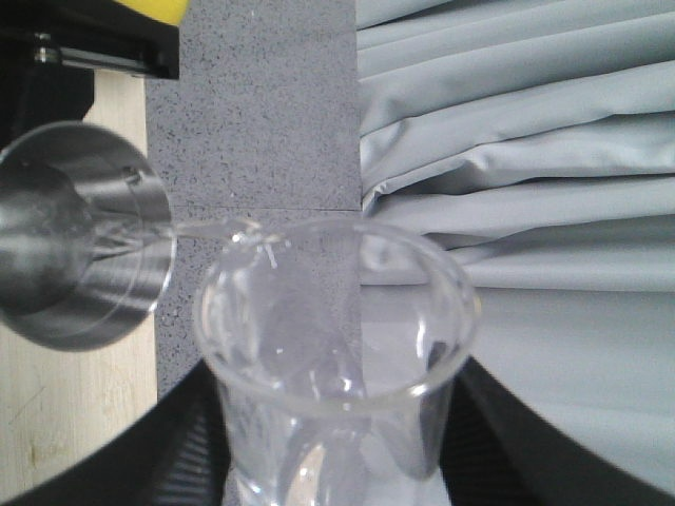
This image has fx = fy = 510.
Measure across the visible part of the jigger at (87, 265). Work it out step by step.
True size ≈ 4.6 cm
Edge pixels: (87, 124), (87, 348)
Size in the image = 348 - 124 = 224 px
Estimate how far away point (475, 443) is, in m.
0.089
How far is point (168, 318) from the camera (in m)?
0.328
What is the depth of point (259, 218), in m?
0.415
